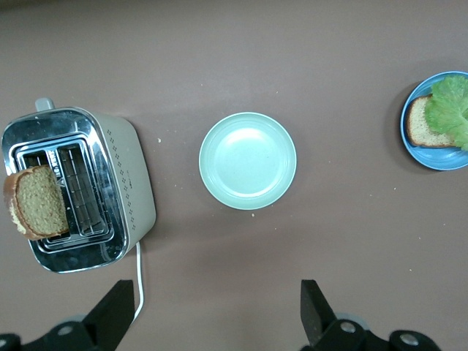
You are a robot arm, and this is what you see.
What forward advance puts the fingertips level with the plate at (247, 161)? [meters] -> 0.437 meters
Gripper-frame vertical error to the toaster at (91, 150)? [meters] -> up: 0.082 meters
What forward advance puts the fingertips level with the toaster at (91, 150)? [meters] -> 0.257 meters
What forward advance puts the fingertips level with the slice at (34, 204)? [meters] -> 0.235 meters
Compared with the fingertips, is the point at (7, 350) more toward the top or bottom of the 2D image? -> bottom
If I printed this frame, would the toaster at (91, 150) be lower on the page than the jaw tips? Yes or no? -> no
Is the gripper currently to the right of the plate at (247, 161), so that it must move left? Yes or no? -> no
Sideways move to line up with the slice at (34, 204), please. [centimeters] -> left: 27.6 centimeters
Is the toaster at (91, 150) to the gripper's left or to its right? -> left
